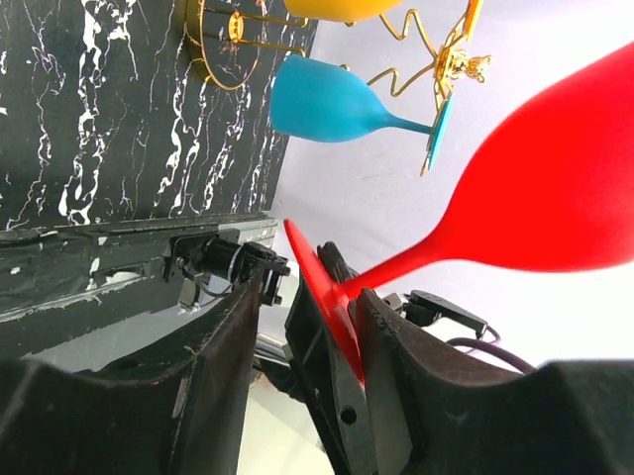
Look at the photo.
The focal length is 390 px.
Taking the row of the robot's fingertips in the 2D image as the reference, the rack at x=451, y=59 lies above it.
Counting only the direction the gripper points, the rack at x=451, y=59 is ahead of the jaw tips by 339 mm.
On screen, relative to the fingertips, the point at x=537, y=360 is lower.
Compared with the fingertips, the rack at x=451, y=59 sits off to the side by 153 mm to the right.
